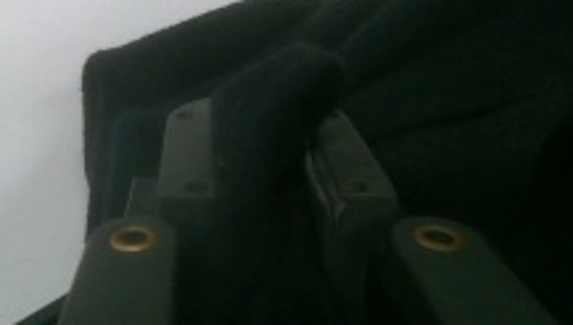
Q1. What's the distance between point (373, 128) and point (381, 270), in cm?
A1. Around 6.9 cm.

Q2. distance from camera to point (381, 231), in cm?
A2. Around 8.3 cm.

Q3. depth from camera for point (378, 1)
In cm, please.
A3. Around 16.9 cm.

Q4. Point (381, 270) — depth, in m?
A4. Around 0.078 m.

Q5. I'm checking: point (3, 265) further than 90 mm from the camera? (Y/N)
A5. Y.

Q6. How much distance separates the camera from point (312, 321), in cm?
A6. Around 8.7 cm.

